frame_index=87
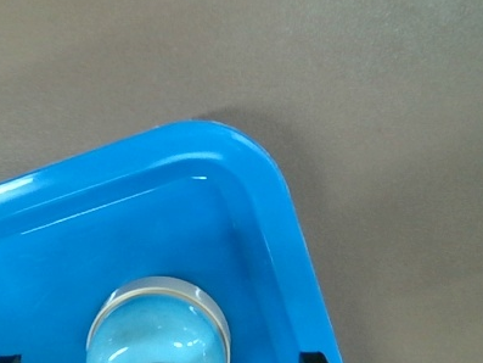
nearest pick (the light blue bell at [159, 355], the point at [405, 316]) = light blue bell at [159, 355]
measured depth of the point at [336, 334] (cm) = 22.0
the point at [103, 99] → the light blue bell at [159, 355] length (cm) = 10.9
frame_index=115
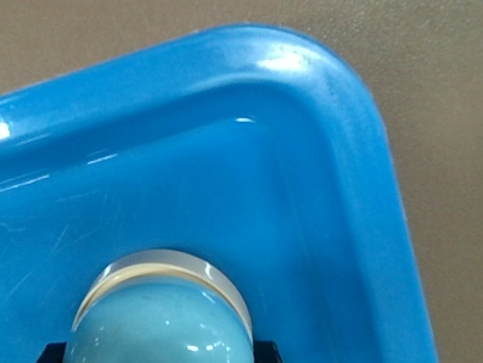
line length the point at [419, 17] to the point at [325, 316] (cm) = 9.9
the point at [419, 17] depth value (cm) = 15.0
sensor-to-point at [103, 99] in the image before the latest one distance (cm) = 20.0
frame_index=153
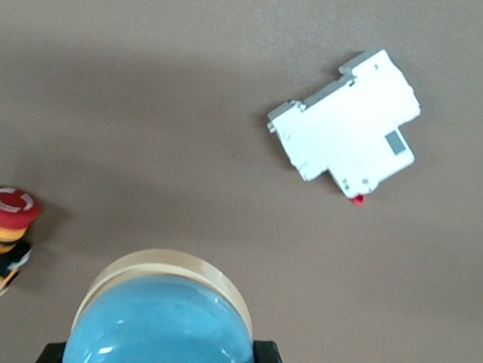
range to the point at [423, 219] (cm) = 33.3
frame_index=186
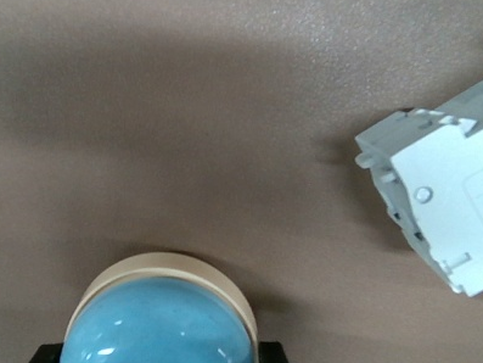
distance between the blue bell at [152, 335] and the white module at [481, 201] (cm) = 8.9
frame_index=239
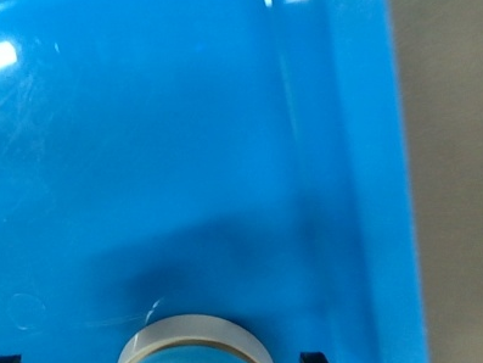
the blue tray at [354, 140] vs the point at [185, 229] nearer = blue tray at [354, 140]
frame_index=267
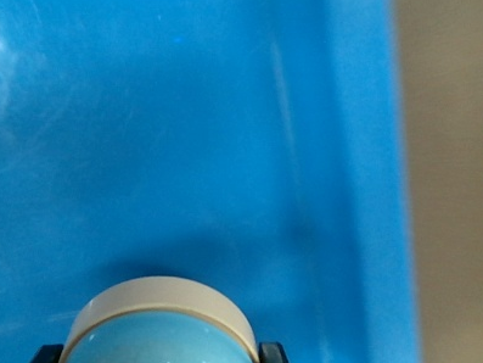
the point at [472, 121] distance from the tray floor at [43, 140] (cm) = 13.9
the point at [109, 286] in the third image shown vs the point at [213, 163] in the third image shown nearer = point at [109, 286] in the third image shown
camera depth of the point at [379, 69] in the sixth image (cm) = 12.1
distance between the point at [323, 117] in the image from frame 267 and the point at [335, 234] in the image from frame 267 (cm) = 4.0
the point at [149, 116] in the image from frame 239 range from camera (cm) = 15.2
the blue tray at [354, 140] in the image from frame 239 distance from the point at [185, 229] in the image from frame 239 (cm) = 6.8
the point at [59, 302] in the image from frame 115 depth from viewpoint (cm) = 15.5
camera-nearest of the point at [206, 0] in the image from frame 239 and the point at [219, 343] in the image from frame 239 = point at [206, 0] in the image from frame 239
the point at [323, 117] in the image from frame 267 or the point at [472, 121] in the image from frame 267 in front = point at [323, 117] in the image from frame 267
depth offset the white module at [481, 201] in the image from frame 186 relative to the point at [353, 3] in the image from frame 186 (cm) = -2.1
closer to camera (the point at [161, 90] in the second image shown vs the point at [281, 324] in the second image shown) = point at [161, 90] in the second image shown
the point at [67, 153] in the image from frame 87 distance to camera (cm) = 20.2
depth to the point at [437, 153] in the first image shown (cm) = 21.0
